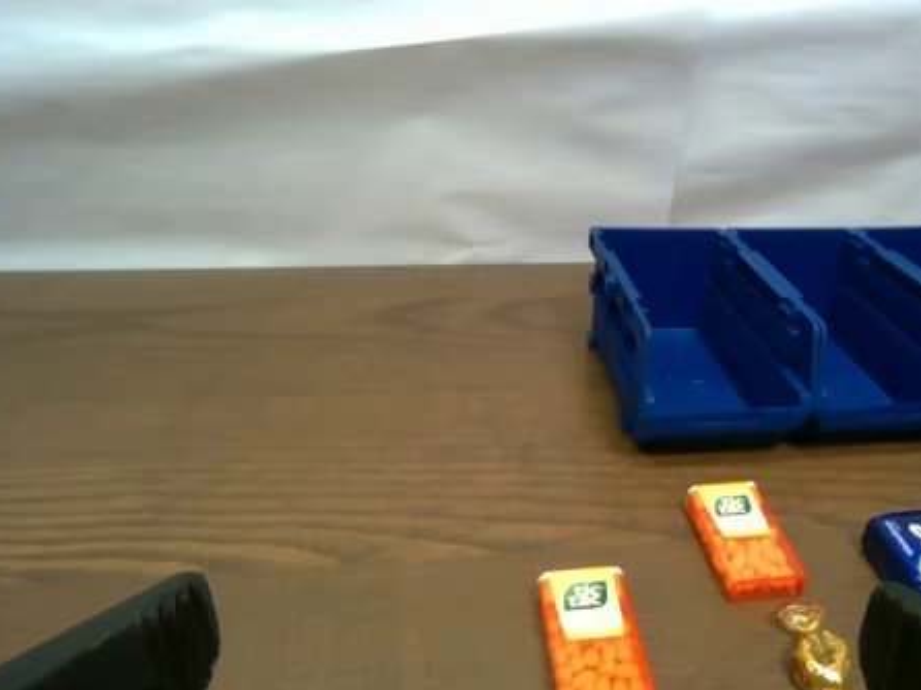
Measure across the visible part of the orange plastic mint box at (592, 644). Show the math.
Physical size ≈ 3.6 cm
Opposite edges: (550, 652), (638, 637)
Size in the image = √((638 - 550)² + (652 - 637)²) = 89 px
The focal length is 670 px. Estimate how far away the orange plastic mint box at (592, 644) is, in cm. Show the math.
Distance = focal length · physical size / size in the image = 670 · 3.6 / 89 = 27.1 cm
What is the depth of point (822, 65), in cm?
54.4
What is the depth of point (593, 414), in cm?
42.7
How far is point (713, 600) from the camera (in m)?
0.305
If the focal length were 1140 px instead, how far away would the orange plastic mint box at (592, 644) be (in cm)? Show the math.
Distance = focal length · physical size / size in the image = 1140 · 3.6 / 89 = 46.1 cm
